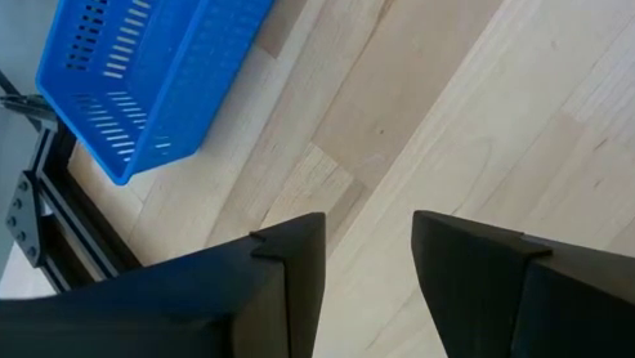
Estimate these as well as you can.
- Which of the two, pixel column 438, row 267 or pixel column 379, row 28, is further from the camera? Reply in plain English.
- Between pixel column 438, row 267 and pixel column 379, row 28, the one lying at greater depth is pixel column 379, row 28.
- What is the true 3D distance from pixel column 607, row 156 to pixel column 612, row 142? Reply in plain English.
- The 3D distance between pixel column 607, row 156 and pixel column 612, row 142 comes to 0.6 cm.
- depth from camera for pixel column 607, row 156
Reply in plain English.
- The z-distance from the camera to pixel column 607, row 156 is 16.8 cm.
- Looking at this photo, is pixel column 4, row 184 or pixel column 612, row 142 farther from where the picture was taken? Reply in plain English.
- From the camera's viewpoint, the farther of pixel column 4, row 184 and pixel column 612, row 142 is pixel column 4, row 184.
